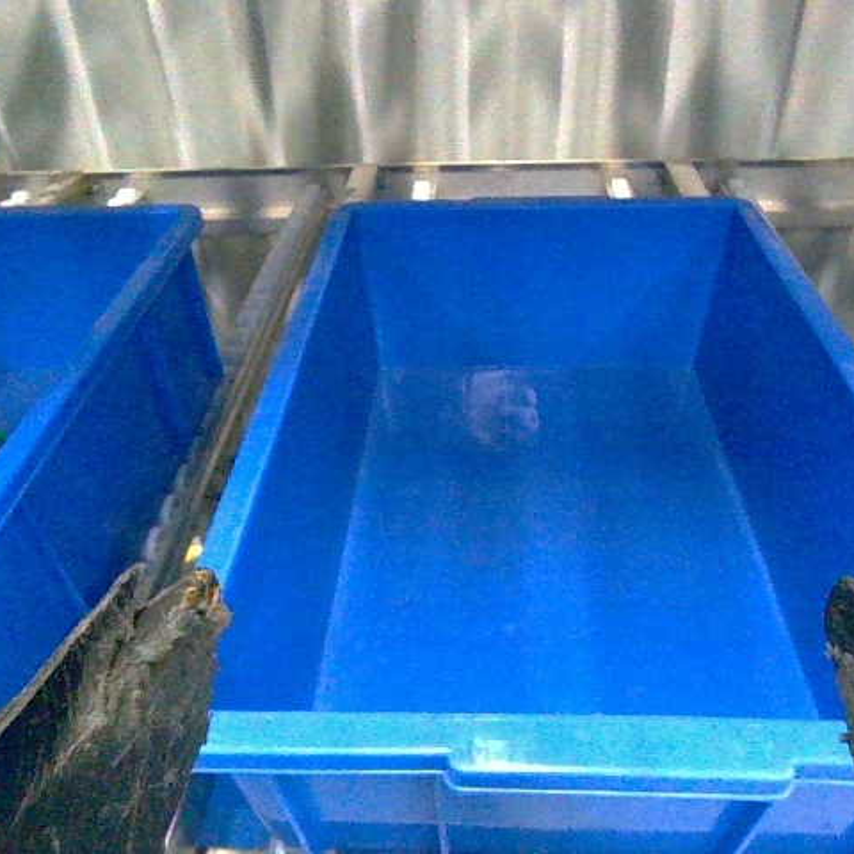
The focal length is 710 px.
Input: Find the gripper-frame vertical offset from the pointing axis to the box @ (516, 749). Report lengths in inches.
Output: Move 5.6 in down.
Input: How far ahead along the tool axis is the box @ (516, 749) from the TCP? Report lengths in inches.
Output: 3.1 in along the approach axis.
